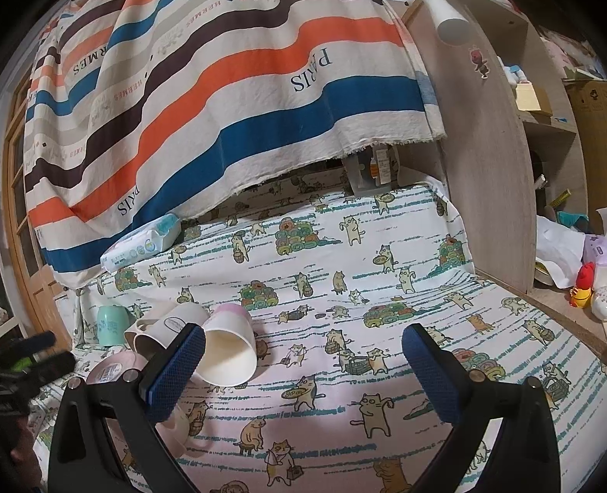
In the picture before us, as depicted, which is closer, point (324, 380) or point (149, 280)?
point (324, 380)

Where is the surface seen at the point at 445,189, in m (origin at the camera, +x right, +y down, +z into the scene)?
(0.276, -0.114, 0.393)

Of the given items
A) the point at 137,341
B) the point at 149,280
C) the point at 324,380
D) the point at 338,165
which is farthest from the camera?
the point at 338,165

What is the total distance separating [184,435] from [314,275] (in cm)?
33.3

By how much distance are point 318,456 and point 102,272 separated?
2.028 feet

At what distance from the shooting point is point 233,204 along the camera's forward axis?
0.553m

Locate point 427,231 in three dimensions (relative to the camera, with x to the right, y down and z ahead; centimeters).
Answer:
(23.1, -3.1, 40.0)

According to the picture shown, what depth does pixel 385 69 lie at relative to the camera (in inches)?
11.39

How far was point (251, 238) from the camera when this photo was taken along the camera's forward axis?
1.347 feet

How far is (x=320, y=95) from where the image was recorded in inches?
13.86

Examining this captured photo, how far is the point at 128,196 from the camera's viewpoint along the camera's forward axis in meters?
0.483

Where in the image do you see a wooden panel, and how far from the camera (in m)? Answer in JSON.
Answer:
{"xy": [490, 170], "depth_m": 0.257}

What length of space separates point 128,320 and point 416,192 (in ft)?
2.218

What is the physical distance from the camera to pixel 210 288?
433mm

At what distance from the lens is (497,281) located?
0.286 m

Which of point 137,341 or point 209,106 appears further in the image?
point 209,106

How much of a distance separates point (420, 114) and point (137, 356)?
1.649ft

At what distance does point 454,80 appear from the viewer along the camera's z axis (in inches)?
9.70
